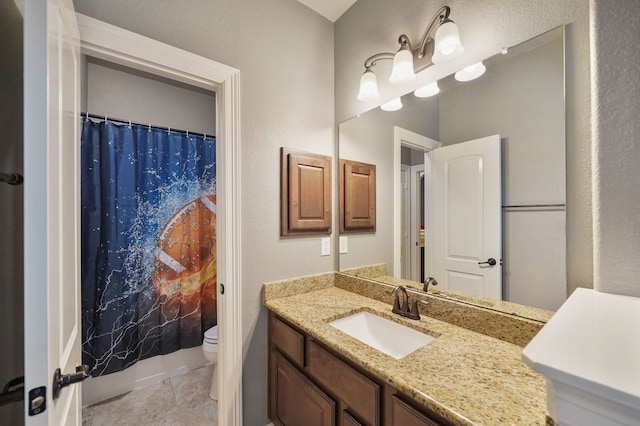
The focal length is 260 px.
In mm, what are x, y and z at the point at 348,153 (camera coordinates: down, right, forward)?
(-416, 199, 1800)

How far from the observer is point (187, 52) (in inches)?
50.7

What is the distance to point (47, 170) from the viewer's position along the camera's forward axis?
0.59 m

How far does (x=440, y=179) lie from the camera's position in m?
1.30

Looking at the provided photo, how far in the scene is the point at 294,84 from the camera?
1.69m

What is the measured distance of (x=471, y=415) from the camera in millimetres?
619

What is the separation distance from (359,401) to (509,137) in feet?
3.89

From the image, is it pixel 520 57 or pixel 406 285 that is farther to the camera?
pixel 406 285

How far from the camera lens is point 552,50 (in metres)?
0.95

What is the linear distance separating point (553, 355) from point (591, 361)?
0.15 ft

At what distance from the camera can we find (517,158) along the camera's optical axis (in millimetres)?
1038

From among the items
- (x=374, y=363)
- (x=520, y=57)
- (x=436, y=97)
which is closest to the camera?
(x=374, y=363)

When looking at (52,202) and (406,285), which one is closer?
(52,202)

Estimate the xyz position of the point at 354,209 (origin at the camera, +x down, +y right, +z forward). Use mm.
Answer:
(-24, 239, 1780)

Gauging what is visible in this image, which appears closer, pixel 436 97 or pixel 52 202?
pixel 52 202

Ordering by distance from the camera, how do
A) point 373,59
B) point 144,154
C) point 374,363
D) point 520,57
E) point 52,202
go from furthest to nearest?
point 144,154 > point 373,59 > point 520,57 > point 374,363 > point 52,202

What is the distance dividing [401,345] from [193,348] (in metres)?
2.00

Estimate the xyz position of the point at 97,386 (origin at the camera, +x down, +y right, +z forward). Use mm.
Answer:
(1274, -1633, 1888)

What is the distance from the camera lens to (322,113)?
1.82 m

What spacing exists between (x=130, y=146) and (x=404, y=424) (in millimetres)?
2416

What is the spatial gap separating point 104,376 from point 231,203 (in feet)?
5.84

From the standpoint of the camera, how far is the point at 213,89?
1.44m

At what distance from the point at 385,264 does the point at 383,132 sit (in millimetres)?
830
